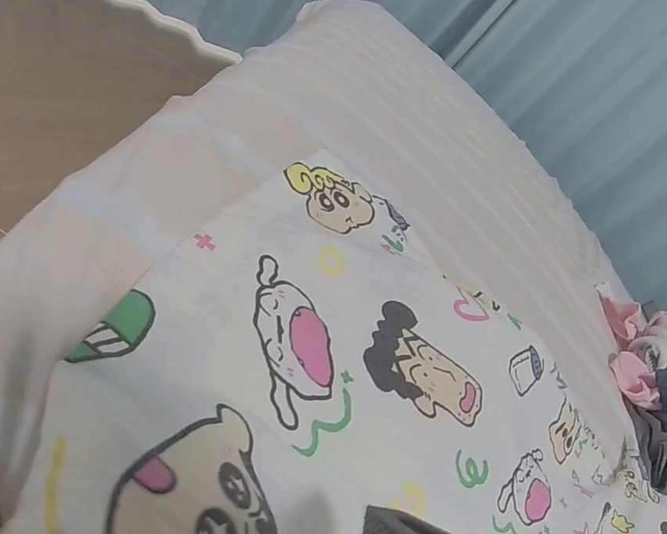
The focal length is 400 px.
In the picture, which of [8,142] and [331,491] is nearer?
[331,491]

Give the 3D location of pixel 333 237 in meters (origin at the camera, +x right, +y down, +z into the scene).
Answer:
(0.000, -0.012, 0.178)

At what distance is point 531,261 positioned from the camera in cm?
42.2

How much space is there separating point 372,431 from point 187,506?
7.2 cm

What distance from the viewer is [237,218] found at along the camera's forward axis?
0.149 metres

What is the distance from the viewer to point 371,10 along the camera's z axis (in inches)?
32.56

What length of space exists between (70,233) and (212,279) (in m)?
0.047

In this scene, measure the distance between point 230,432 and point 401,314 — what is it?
0.100 m

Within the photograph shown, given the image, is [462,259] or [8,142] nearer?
[462,259]

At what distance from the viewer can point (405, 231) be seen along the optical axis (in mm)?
225

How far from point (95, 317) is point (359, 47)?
1.683ft

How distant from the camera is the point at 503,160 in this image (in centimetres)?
65.1

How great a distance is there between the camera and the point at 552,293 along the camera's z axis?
0.421 metres

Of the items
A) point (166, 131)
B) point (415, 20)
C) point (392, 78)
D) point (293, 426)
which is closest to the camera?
point (293, 426)

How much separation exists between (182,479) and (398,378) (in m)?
0.096

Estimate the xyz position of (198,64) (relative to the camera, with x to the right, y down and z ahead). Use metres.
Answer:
(-0.377, -0.640, 1.155)

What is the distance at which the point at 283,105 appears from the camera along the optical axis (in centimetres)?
24.9

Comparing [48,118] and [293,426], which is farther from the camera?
[48,118]

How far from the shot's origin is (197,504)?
0.081 meters

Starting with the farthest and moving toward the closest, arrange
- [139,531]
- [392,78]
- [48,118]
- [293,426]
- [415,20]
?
[415,20], [48,118], [392,78], [293,426], [139,531]

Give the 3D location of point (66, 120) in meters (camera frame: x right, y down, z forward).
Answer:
(-0.510, -0.319, 0.675)

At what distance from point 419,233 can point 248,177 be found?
12.3 cm

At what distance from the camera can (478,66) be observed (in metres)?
1.209
